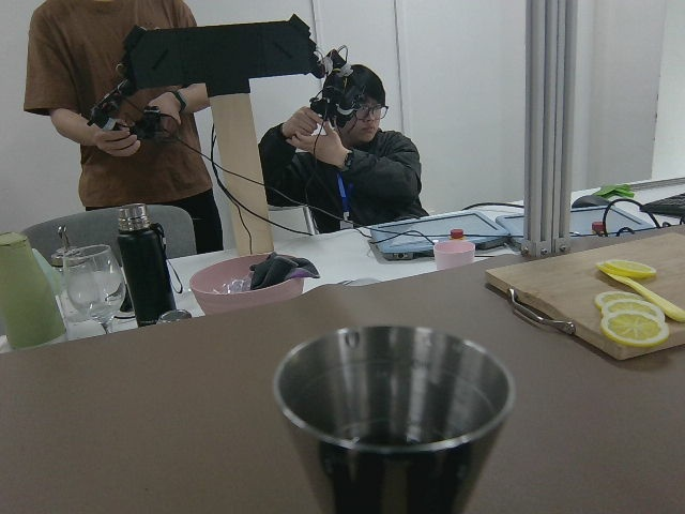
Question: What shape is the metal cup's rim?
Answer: The metal cup's rim is round.

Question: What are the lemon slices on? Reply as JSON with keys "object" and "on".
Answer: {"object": "lemon slices", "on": "wooden cutting board"}

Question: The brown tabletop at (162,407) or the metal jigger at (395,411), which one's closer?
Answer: the metal jigger

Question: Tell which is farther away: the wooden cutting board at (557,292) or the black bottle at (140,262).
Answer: the black bottle

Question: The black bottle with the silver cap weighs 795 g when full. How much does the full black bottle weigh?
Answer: The full black bottle weighs 795 g.

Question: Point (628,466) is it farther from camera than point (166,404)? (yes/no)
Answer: no

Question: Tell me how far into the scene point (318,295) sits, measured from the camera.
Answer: about 69.3 cm

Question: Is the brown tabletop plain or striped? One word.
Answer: Plain

